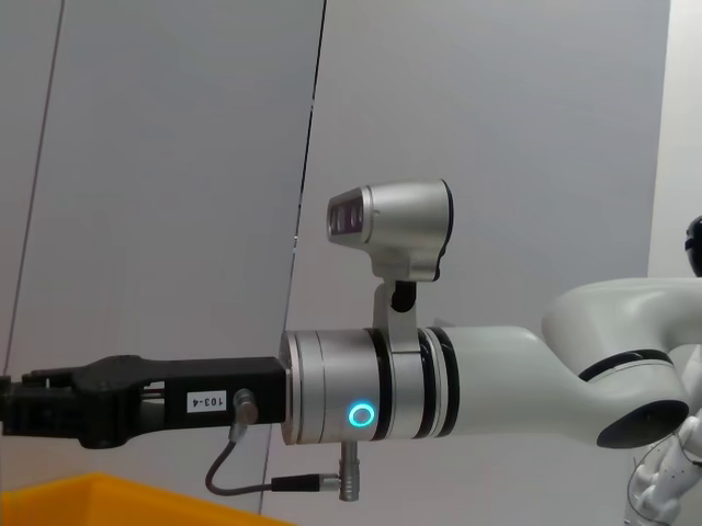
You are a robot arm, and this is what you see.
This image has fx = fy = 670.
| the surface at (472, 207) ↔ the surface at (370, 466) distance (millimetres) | 323 |
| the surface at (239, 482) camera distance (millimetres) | 780 |
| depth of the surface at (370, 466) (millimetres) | 778 |
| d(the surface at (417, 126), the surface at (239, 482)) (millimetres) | 469 |
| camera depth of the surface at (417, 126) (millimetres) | 803 |
